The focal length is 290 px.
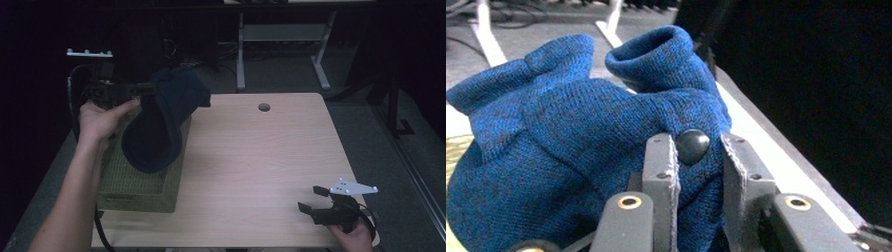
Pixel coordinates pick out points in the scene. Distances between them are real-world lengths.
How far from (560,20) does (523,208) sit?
209.9cm

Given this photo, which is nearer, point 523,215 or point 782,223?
point 782,223

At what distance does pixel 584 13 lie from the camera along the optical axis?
2119mm

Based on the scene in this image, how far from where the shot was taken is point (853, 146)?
1.096 m

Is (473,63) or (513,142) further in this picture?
(473,63)

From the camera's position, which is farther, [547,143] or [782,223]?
[547,143]

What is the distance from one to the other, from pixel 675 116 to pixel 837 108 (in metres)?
1.223

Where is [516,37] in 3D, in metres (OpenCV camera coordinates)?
(-0.864, -0.496, 1.656)

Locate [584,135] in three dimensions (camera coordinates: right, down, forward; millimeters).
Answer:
(-31, 4, 107)

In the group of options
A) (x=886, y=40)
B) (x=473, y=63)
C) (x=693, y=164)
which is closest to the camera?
(x=693, y=164)

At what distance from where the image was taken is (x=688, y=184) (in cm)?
9.9

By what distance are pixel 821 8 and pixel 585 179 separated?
1.312 metres

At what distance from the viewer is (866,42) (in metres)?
1.028

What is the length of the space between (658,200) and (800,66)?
1.337 m

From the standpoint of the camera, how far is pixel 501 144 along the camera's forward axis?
0.358ft

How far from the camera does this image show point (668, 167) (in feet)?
0.267

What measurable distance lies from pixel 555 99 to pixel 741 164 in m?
0.076

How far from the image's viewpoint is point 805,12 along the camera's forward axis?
1.211m

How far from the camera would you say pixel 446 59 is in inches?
51.77

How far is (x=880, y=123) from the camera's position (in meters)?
1.016

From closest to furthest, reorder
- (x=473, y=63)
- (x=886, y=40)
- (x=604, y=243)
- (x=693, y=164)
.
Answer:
(x=604, y=243), (x=693, y=164), (x=886, y=40), (x=473, y=63)

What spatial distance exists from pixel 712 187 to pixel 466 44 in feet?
5.598

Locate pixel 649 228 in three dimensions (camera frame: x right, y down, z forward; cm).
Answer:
(-0.4, 2.2, 6.1)
